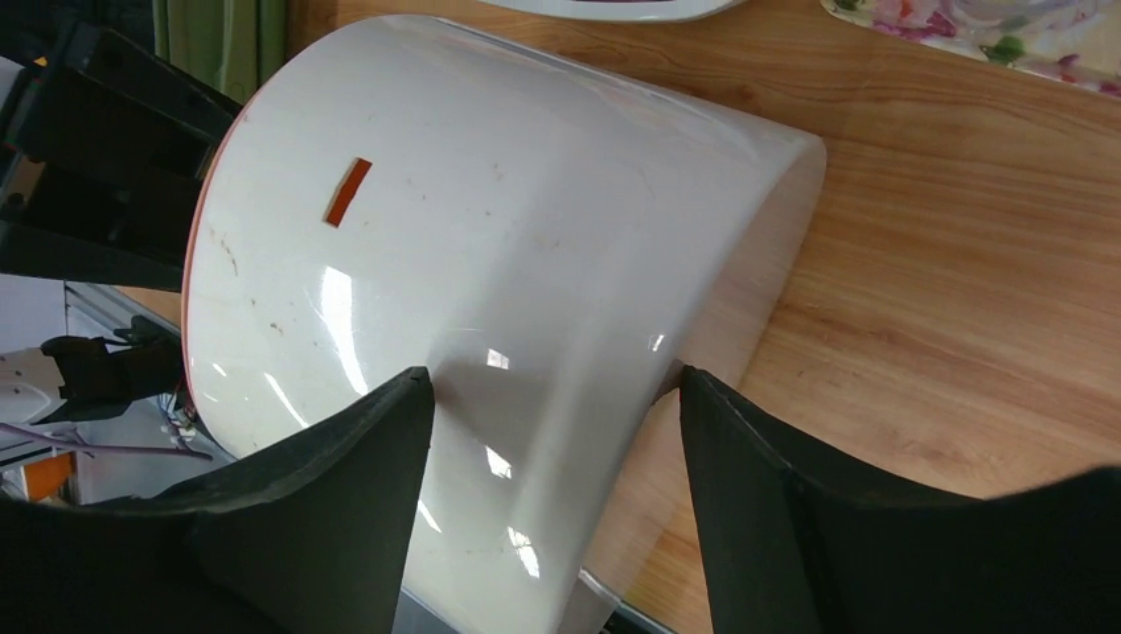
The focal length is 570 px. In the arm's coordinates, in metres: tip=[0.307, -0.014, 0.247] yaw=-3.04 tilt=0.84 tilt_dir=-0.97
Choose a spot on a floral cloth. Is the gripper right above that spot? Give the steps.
Floral cloth: pixel (1052, 38)
Going straight down, the gripper lands at: (532, 382)
Offset right in the image ≈ 0.143 m
Offset up in the image ≈ 0.123 m
Image right, in the arm's axes = (cos(yaw), sin(yaw)) = (cos(-3.04), sin(-3.04)) = (-0.995, -0.101)
Image up, in the arm's axes = (-sin(yaw), cos(yaw)) = (0.101, -0.995)
Move = offset right × image right + offset up × image up = 0.143 × (-0.995, -0.101) + 0.123 × (0.101, -0.995) = (-0.130, -0.137) m
Target = tip + move = (0.307, -0.014) + (-0.130, -0.137) = (0.177, -0.151) m
Length of the move = √((-0.130)² + (-0.137)²) = 0.189 m
Lined up (within 0.02 m)? 0.189 ≥ 0.02, so no
